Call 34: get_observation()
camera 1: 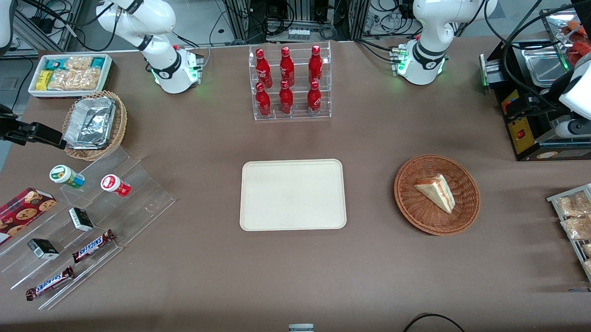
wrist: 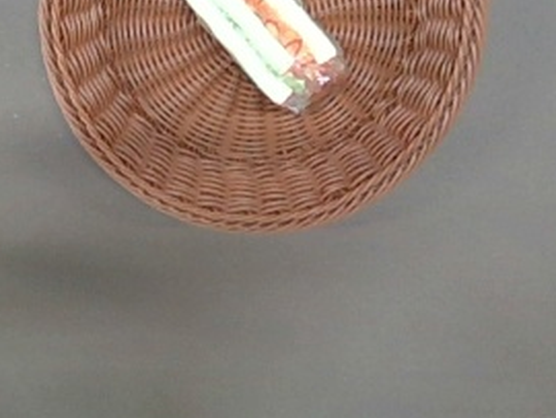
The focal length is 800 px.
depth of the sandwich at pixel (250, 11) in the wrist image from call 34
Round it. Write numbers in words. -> forty-eight centimetres
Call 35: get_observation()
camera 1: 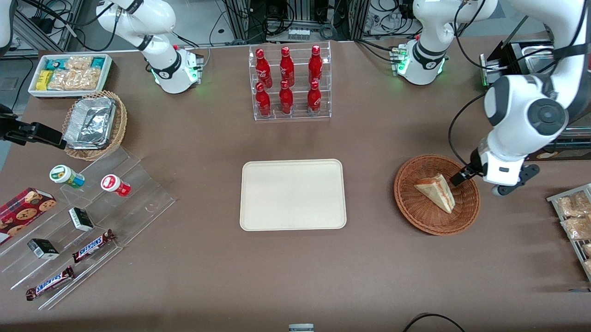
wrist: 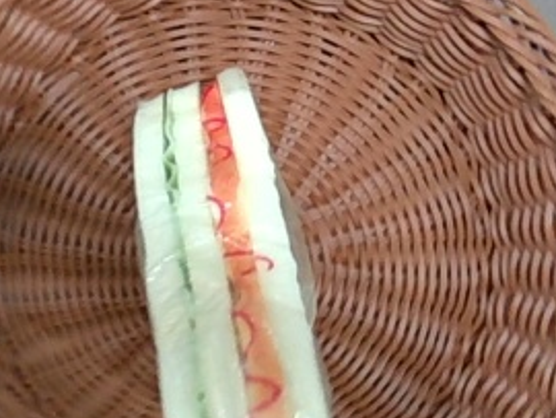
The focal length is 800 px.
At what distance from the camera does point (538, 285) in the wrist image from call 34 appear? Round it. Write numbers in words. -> sixty-six centimetres
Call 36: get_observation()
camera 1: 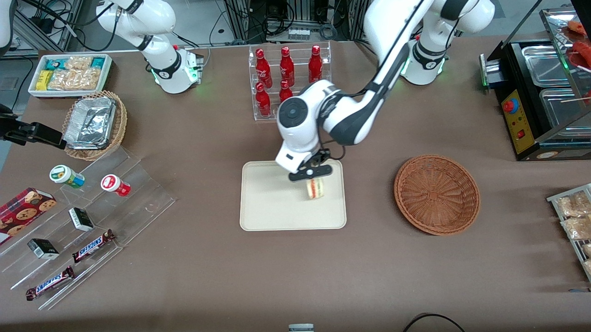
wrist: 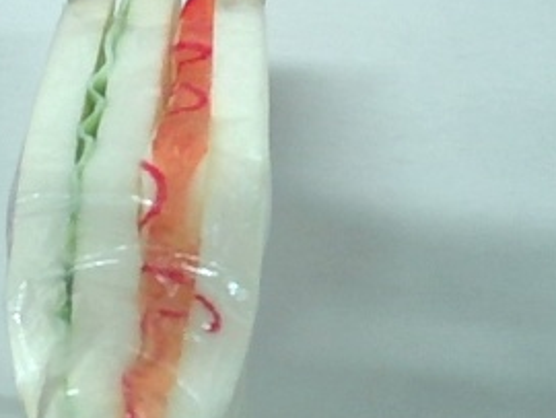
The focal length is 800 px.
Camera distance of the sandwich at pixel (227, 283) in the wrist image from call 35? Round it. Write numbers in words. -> twenty-six centimetres
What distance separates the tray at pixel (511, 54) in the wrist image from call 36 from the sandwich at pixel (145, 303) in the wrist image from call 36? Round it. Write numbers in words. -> nineteen centimetres
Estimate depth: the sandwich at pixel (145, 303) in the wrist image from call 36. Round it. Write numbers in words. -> thirteen centimetres
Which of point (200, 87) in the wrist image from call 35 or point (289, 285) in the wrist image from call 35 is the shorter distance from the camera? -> point (289, 285) in the wrist image from call 35
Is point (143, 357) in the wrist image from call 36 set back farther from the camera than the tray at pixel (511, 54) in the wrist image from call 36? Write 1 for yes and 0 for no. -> 0
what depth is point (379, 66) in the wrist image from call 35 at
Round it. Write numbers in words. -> thirty-three centimetres
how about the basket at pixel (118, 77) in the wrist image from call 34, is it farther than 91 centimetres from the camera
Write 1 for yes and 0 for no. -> 0
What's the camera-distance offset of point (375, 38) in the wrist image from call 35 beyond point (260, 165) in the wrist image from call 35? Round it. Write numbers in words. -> five centimetres
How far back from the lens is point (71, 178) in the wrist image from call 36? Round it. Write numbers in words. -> fourteen centimetres
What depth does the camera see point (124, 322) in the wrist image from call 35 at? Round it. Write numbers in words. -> thirty-four centimetres
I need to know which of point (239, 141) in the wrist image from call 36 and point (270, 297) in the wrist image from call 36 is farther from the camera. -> point (270, 297) in the wrist image from call 36
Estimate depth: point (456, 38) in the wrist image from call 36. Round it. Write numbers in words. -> twenty-eight centimetres
